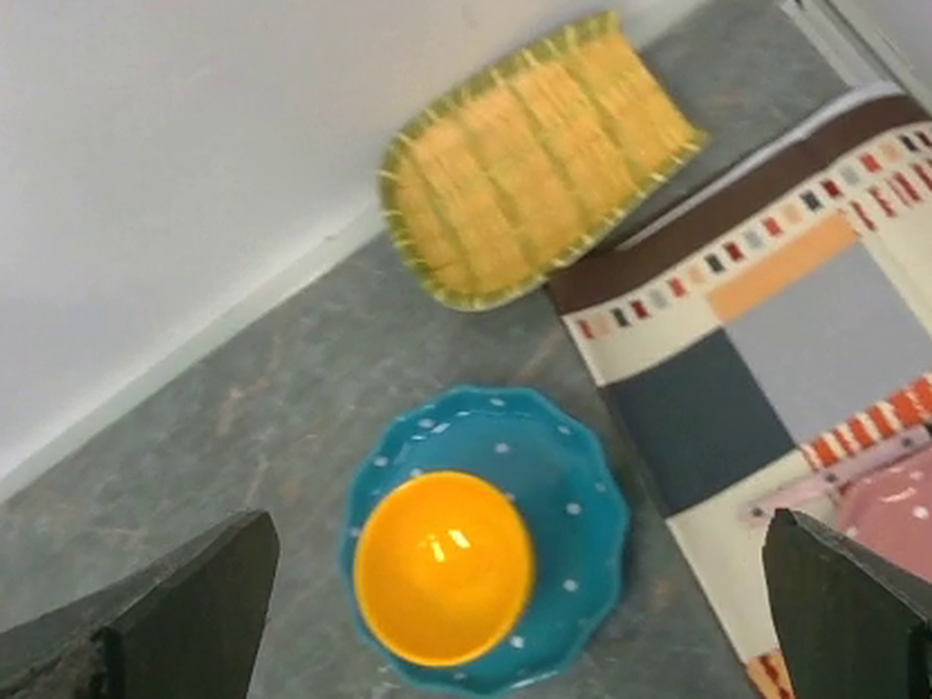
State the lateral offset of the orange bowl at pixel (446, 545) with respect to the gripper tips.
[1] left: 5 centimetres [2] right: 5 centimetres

1

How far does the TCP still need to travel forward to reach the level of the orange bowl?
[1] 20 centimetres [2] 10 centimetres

1

